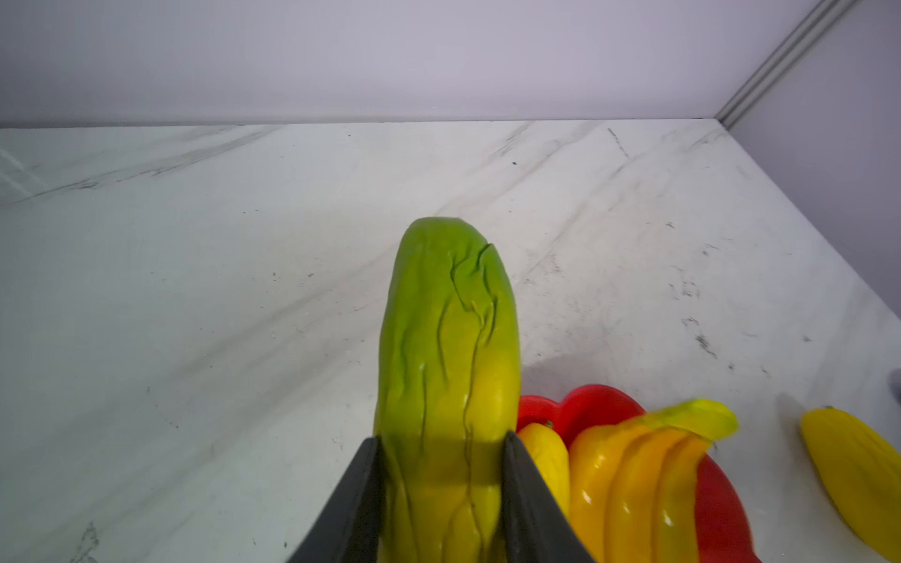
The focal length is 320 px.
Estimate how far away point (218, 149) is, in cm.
38.1
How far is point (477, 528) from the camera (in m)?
0.081
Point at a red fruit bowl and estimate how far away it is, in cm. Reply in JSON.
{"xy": [596, 405], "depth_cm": 26.6}
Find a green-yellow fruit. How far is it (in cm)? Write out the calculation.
Location: (448, 346)
Opposite edges: (378, 388), (518, 397)
Size in pixels = √((518 − 378)² + (397 − 388)²) = 140 px
Real size ≈ 4.1 cm
Depth = focal length × real size ÷ size in pixels = 320 × 4.1 ÷ 140 = 9.4 cm
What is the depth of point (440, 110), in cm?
49.4
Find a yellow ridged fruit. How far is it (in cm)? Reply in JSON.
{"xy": [542, 442], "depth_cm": 23.0}
